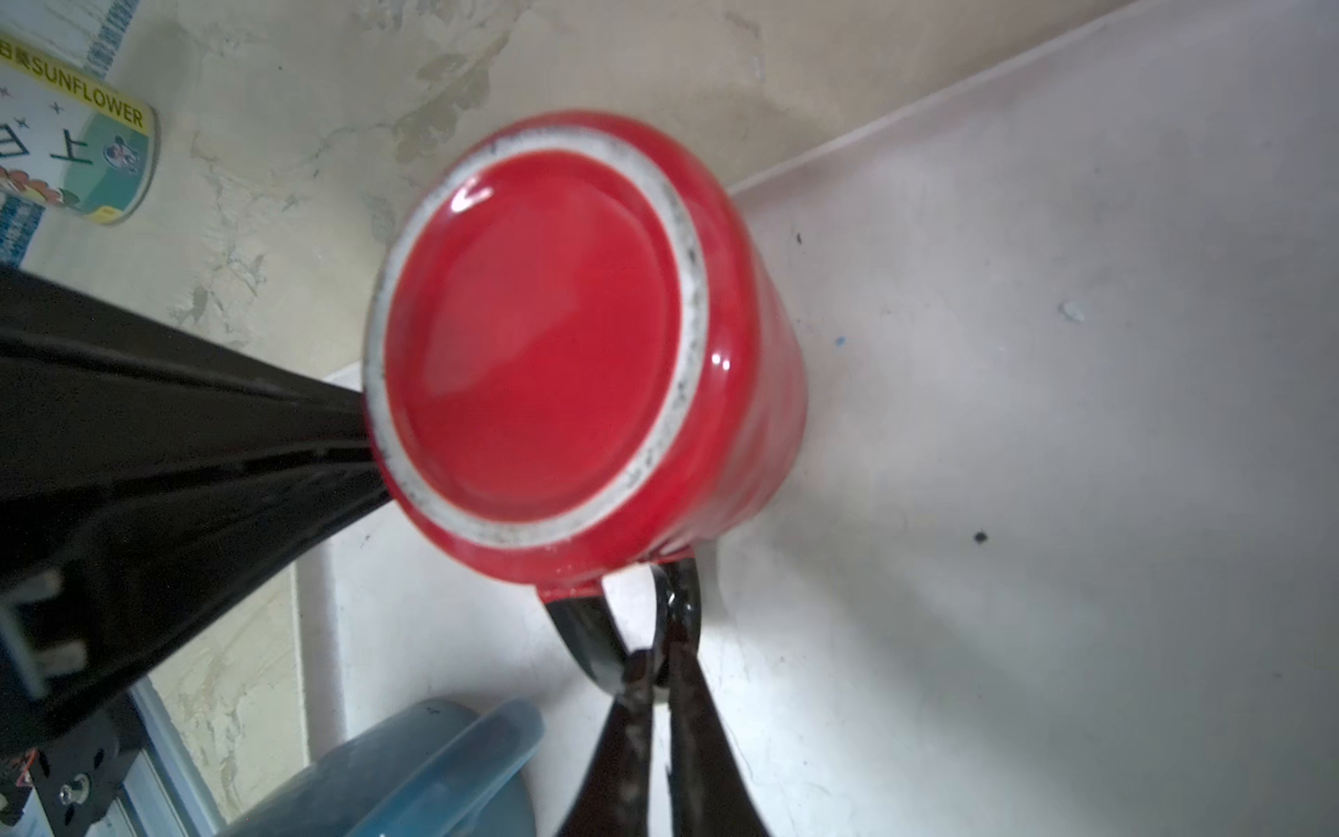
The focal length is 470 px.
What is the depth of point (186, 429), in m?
0.072
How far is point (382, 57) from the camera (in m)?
0.236
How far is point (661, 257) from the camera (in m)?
0.074
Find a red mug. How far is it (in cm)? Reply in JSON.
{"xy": [583, 364], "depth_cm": 8.0}
